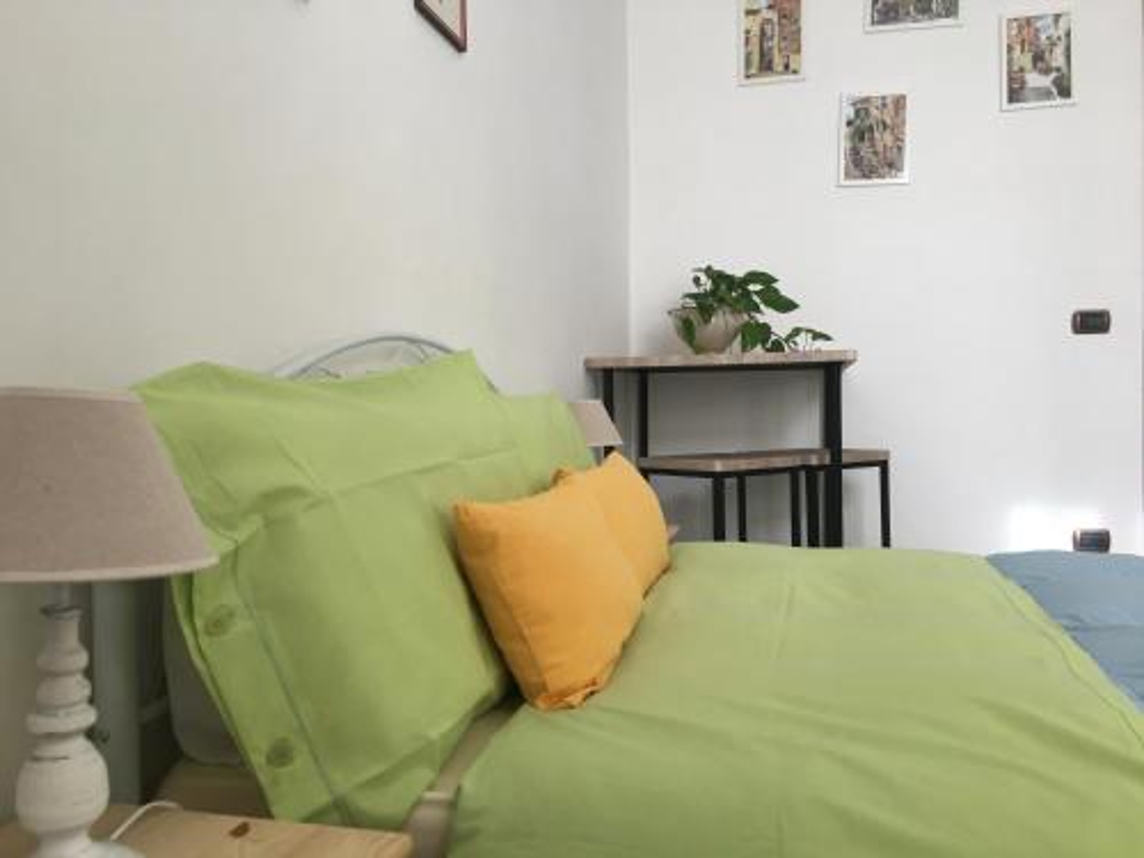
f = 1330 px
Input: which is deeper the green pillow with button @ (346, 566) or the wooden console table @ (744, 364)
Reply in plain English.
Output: Comparing the wooden console table @ (744, 364) and the green pillow with button @ (346, 566), the more distant object is the wooden console table.
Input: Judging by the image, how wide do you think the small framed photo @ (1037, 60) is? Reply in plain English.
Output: The width of the small framed photo @ (1037, 60) is 0.6 feet.
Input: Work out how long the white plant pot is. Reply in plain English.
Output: The overall length of the white plant pot works out to 0.6 feet.
